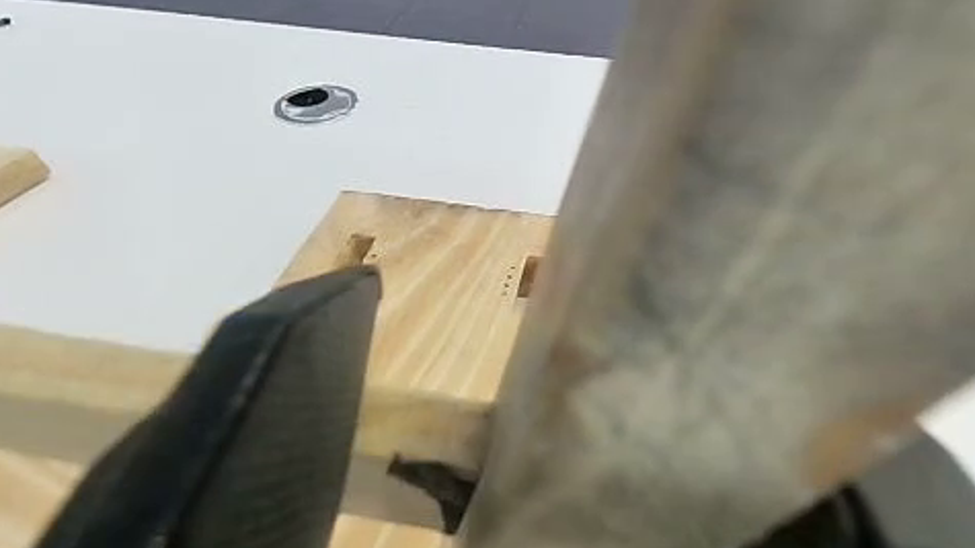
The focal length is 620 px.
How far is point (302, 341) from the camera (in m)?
0.071
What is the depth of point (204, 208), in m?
0.314
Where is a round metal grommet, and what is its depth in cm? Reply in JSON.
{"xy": [315, 103], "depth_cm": 38.5}
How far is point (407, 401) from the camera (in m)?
0.093
